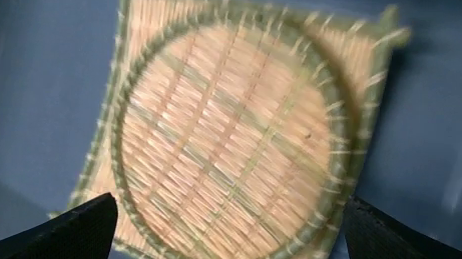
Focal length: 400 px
Along the tool axis, the round woven disc near (229, 147) sits beyond the tool tip by 81mm.
